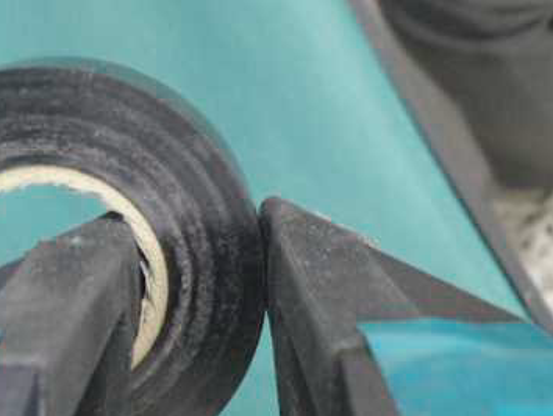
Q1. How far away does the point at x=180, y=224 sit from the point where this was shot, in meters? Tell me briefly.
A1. Roughly 0.145 metres.

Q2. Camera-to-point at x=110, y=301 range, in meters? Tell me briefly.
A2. Estimated at 0.125 metres.

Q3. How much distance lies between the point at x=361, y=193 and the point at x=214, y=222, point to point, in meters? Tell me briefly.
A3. It's about 0.177 metres.

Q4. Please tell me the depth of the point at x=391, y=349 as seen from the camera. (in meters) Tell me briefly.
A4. About 0.099 metres.

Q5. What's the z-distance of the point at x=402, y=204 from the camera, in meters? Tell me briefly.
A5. The depth is 0.322 metres.

